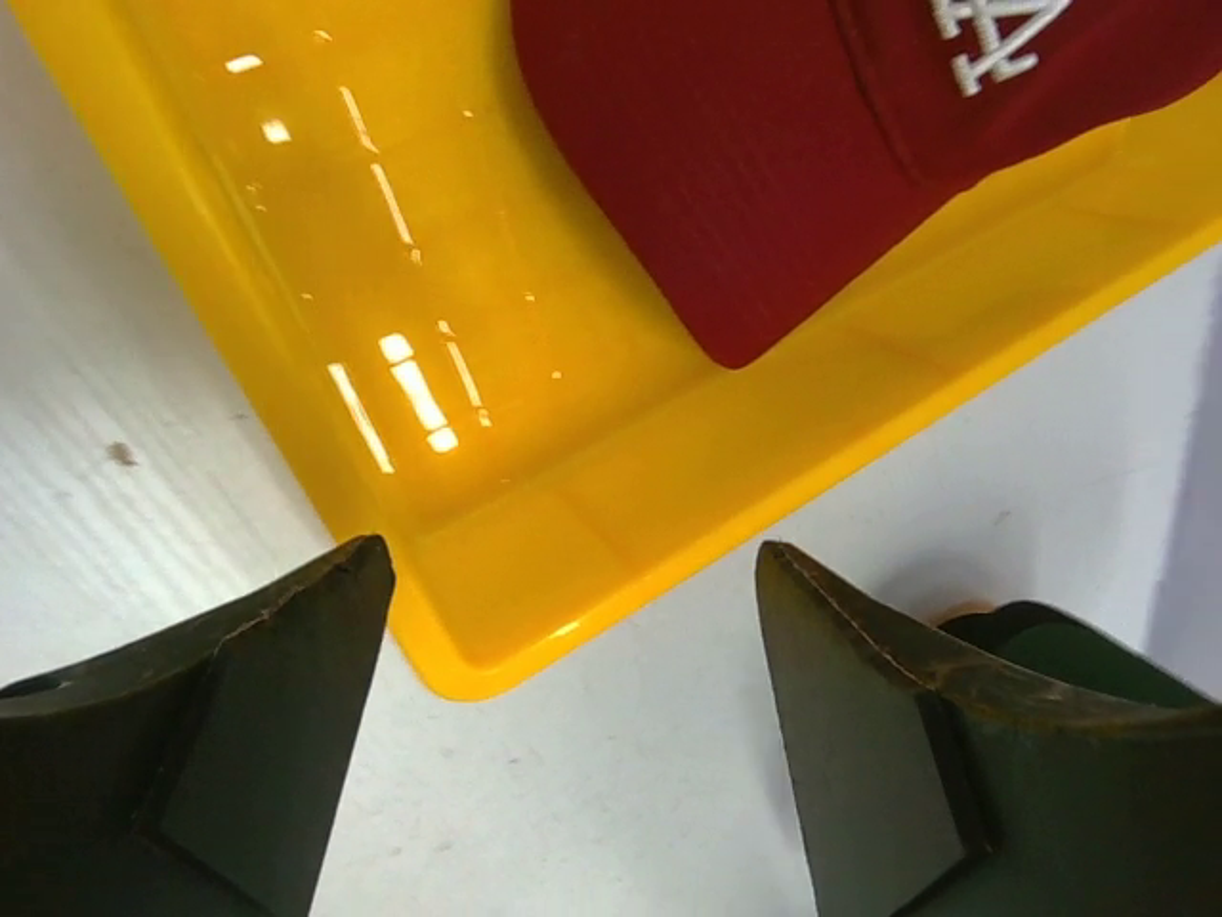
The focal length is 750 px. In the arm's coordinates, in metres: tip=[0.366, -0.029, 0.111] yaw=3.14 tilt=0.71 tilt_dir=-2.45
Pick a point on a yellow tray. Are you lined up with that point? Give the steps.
Yellow tray: pixel (464, 367)
Where the gripper would land, going straight down: (408, 408)
Gap right in the picture ≈ 0.018 m
Gap up in the picture ≈ 0.010 m
Picture right, in the arm's axes = (cos(yaw), sin(yaw)) = (cos(3.14), sin(3.14)) = (-1.000, 0.002)
Picture up, in the arm's axes = (-sin(yaw), cos(yaw)) = (-0.002, -1.000)
Move = gap right × picture right + gap up × picture up = 0.018 × (-1.000, 0.002) + 0.010 × (-0.002, -1.000) = (-0.018, -0.010) m
New position = tip + move = (0.366, -0.029) + (-0.018, -0.010) = (0.348, -0.039) m
Distance to move = √((-0.018)² + (-0.010)²) = 0.021 m
Lined up (within 0.02 m)? 0.021 ≥ 0.02, so no
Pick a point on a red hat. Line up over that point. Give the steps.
Red hat: pixel (760, 144)
Where the gripper would land, going straight down: (408, 408)
Gap right in the picture ≈ 0.092 m
Gap up in the picture ≈ 0.070 m
Picture right, in the arm's axes = (cos(yaw), sin(yaw)) = (cos(3.14), sin(3.14)) = (-1.000, 0.002)
Picture up, in the arm's axes = (-sin(yaw), cos(yaw)) = (-0.002, -1.000)
Move = gap right × picture right + gap up × picture up = 0.092 × (-1.000, 0.002) + 0.070 × (-0.002, -1.000) = (-0.092, -0.070) m
New position = tip + move = (0.366, -0.029) + (-0.092, -0.070) = (0.274, -0.099) m
Distance to move = √((-0.092)² + (-0.070)²) = 0.116 m
Lined up before the move (within 0.02 m)? 0.116 ≥ 0.02, so no
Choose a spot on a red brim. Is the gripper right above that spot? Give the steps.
Red brim: pixel (715, 123)
Where the gripper would land, going straight down: (408, 408)
Gap right in the picture ≈ 0.079 m
Gap up in the picture ≈ 0.075 m
Picture right, in the arm's axes = (cos(yaw), sin(yaw)) = (cos(3.14), sin(3.14)) = (-1.000, 0.002)
Picture up, in the arm's axes = (-sin(yaw), cos(yaw)) = (-0.002, -1.000)
Move = gap right × picture right + gap up × picture up = 0.079 × (-1.000, 0.002) + 0.075 × (-0.002, -1.000) = (-0.079, -0.075) m
New position = tip + move = (0.366, -0.029) + (-0.079, -0.075) = (0.287, -0.104) m
Distance to move = √((-0.079)² + (-0.075)²) = 0.109 m
Lined up (within 0.02 m)? 0.109 ≥ 0.02, so no
